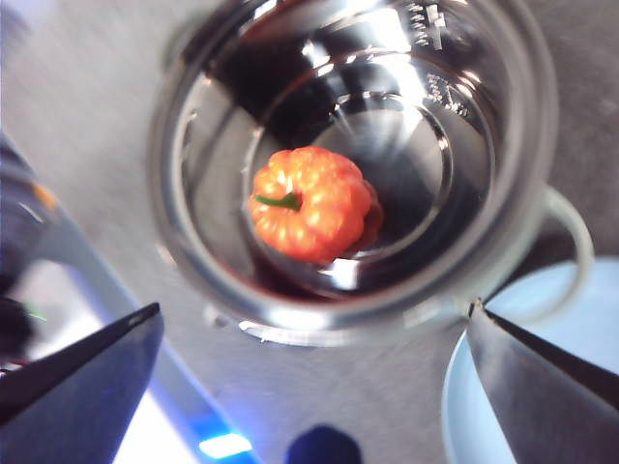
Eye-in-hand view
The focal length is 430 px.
- pre-approach TCP alignment for the plate at 585,329: 18.2 cm right; 9.7 cm down
- the plate at 585,329 along-axis offset from fingertips: 13.6 cm
